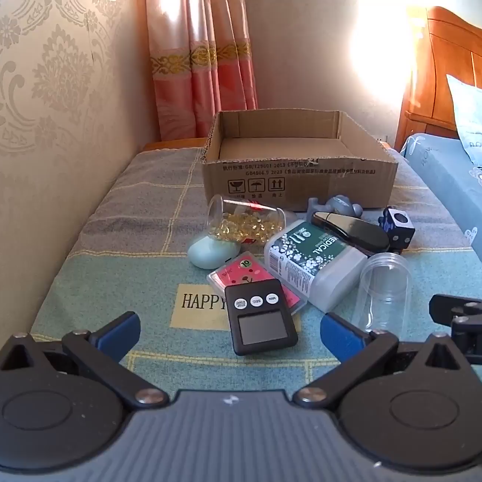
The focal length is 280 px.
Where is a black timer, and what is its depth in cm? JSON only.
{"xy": [260, 316], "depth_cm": 22.5}
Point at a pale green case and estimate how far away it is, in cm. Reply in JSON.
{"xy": [210, 252], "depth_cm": 28.2}
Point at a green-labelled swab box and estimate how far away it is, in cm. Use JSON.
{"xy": [312, 257], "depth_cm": 23.8}
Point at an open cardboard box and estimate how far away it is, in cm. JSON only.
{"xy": [299, 178], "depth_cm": 31.6}
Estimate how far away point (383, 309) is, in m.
0.24
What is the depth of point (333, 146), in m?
0.48
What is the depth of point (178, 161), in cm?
48.0
